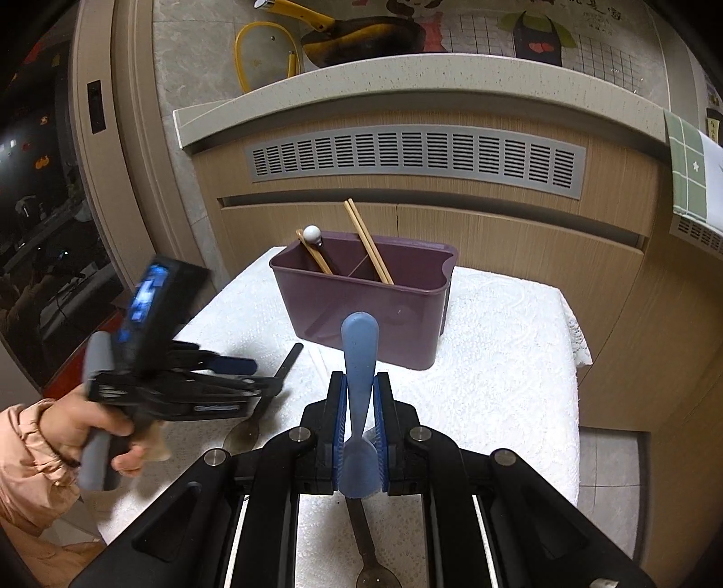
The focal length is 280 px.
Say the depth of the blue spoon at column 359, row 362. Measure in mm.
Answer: ~117 mm
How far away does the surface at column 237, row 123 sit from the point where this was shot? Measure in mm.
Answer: ~403 mm
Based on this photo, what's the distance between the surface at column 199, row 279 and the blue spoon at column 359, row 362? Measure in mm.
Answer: ~116 mm
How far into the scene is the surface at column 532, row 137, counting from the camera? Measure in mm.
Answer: ~269 mm
